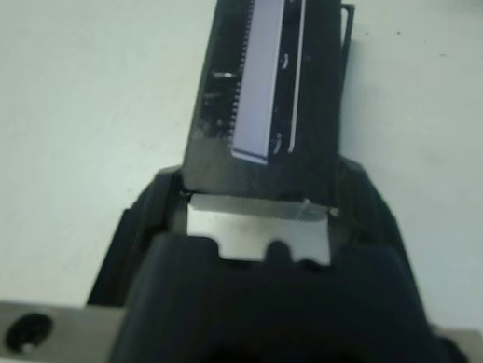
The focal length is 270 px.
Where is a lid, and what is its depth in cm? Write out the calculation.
Location: (268, 87)
Opposite edges: (199, 86), (340, 95)
Size in pixels = √((340 - 199)² + (95 - 86)²) = 141 px
True size ≈ 5.4 cm
Depth = focal length × true size / size in pixels = 270 × 5.4 / 141 = 10.3 cm
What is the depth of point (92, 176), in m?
0.16
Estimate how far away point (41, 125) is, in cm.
18.0
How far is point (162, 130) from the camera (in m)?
0.17
